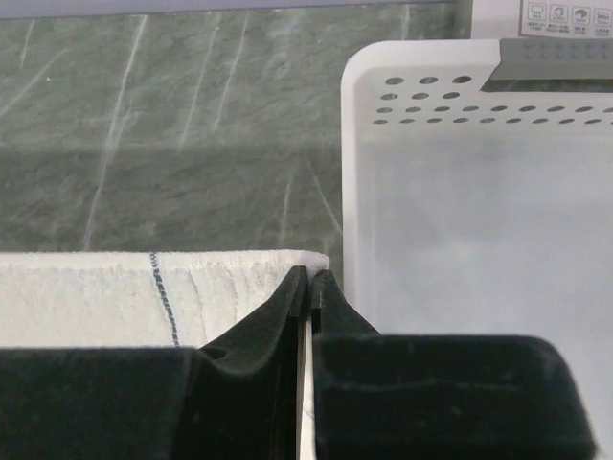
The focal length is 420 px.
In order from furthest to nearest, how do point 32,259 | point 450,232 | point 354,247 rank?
point 450,232
point 32,259
point 354,247

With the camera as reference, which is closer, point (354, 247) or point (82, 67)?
point (354, 247)

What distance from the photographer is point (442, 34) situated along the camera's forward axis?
0.25 metres

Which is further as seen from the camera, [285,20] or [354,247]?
[285,20]

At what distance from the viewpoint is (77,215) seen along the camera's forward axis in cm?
25.3

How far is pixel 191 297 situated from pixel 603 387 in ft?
0.77

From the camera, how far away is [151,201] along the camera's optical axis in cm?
25.1

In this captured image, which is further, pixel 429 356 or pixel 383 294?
pixel 383 294

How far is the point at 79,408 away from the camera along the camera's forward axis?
0.03 meters

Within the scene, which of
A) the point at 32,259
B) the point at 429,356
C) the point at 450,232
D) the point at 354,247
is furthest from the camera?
the point at 450,232

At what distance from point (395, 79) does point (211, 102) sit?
0.12 meters

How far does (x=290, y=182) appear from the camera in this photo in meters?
0.25

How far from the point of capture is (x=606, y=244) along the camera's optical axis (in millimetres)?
232

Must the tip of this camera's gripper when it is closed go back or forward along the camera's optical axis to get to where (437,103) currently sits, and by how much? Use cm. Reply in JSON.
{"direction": "forward", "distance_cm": 5.3}

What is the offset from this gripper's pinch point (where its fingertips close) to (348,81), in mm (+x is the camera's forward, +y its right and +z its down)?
(15, 14, -77)

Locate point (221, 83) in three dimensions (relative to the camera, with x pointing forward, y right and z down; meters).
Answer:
(0.253, -0.051, -0.088)

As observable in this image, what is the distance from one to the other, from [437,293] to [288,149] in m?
0.12

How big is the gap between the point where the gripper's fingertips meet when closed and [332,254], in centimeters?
9.6

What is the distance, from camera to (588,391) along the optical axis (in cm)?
22.9

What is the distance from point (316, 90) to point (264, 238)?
0.309ft

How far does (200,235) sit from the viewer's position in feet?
0.82

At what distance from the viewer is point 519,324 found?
23.4 cm

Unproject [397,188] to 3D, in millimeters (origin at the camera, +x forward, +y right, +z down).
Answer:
(244, 54, -25)

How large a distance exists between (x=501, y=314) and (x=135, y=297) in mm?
198

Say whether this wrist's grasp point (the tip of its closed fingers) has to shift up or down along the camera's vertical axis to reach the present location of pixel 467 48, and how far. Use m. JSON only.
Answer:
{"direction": "up", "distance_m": 0.092}

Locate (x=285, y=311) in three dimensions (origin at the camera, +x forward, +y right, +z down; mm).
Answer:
(99, -5, 19)

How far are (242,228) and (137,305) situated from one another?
0.07 meters
